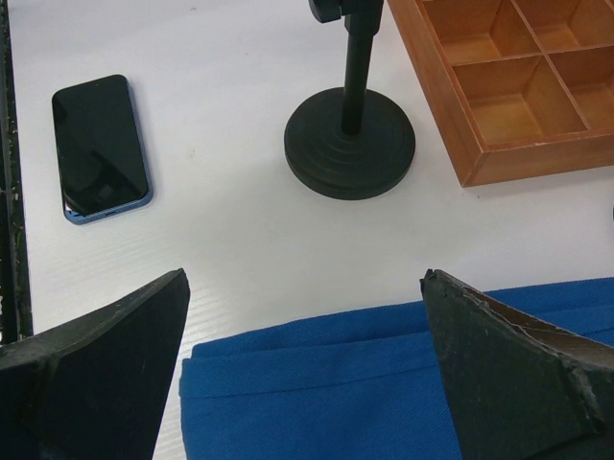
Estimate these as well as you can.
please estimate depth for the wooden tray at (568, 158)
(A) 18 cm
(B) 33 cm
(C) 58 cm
B

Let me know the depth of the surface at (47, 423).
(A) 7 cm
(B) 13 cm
A

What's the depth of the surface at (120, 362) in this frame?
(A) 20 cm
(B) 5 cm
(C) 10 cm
C

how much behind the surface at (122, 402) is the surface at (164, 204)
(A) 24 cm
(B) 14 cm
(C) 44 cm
A

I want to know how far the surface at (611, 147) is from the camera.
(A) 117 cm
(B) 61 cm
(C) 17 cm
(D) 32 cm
D

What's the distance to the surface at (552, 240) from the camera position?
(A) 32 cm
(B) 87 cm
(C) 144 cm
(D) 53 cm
A

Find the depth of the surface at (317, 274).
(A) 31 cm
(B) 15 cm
A

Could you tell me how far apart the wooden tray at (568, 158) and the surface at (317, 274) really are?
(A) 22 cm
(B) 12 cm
A

